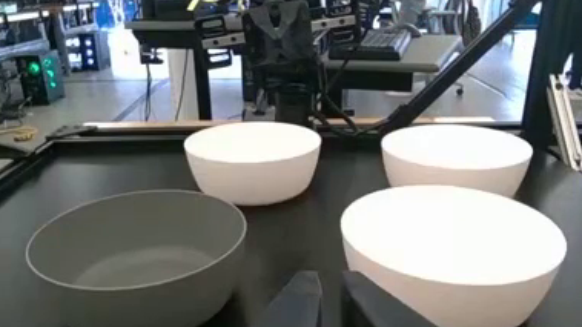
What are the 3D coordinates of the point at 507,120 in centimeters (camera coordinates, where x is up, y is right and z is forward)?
(6.7, 34.2, 79.8)

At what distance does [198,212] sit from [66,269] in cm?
11.6

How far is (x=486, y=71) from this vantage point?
4.13m

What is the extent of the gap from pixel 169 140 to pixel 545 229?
1.874 feet

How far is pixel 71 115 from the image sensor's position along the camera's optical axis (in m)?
4.38

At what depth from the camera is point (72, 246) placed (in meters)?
0.40

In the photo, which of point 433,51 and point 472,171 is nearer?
point 472,171

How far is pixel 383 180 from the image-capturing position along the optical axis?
0.62 meters

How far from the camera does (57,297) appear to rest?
32.0 cm

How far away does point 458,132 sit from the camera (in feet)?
2.01

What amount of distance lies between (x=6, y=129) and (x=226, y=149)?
155.77 inches

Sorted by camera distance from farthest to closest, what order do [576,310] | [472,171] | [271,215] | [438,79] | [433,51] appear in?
[433,51] → [438,79] → [271,215] → [472,171] → [576,310]

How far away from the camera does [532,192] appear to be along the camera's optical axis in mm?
575

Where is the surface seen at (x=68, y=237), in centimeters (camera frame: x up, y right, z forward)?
(-6.0, -18.2, 39.8)

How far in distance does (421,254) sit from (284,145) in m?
0.26

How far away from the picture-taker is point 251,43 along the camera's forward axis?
1.862 feet

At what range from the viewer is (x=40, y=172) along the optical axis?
67.3cm

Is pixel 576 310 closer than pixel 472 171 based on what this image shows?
Yes

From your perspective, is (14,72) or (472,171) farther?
(14,72)

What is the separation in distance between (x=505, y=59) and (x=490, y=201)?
409.2 centimetres

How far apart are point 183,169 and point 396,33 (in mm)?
921

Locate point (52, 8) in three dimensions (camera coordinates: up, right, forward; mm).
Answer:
(1384, -2143, 4557)

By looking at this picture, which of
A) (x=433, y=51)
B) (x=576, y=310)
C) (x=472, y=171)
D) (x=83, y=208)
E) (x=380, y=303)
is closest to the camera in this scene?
(x=380, y=303)
